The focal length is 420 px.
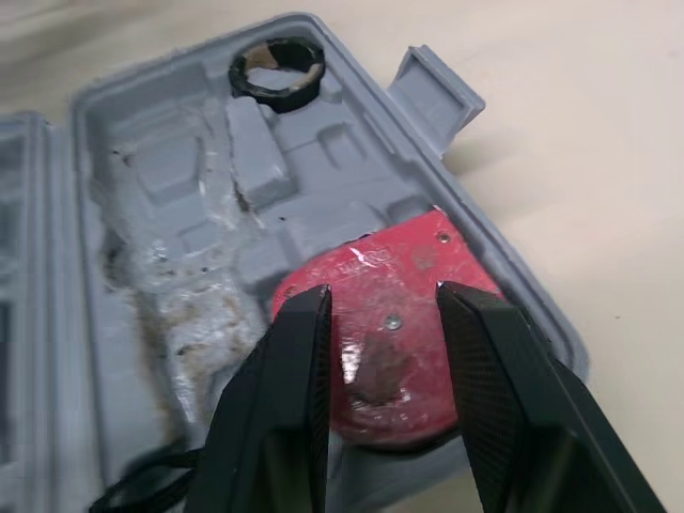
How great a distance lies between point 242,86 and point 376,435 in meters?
0.153

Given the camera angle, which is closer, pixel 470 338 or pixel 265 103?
pixel 470 338

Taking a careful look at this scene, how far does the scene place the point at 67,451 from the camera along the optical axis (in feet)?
0.344

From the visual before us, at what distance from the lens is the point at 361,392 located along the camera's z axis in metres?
0.099

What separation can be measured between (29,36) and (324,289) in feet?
0.989

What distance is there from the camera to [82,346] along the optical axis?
122 millimetres

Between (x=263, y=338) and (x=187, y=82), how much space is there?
0.167 meters

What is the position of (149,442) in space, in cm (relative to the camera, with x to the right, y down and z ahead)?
(-5.0, 4.6, 10.3)

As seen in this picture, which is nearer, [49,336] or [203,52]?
[49,336]

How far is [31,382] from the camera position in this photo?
11.7 centimetres

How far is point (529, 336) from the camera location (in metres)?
0.071

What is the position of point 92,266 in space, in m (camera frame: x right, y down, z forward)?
(-0.085, 0.003, 0.139)

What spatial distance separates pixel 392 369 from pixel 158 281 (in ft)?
0.285

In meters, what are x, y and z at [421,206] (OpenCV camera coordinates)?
(0.024, -0.017, 0.141)

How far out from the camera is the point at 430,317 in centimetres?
10.9

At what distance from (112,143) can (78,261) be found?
74 millimetres

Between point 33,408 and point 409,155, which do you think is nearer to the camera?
point 33,408

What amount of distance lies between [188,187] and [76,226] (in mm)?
41

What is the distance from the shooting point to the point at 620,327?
120 mm

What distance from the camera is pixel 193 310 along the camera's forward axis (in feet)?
0.435

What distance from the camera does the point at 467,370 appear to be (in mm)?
82

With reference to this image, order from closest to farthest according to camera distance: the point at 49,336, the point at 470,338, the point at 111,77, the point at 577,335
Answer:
the point at 470,338 → the point at 577,335 → the point at 49,336 → the point at 111,77

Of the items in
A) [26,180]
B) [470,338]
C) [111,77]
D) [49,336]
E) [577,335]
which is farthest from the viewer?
[111,77]
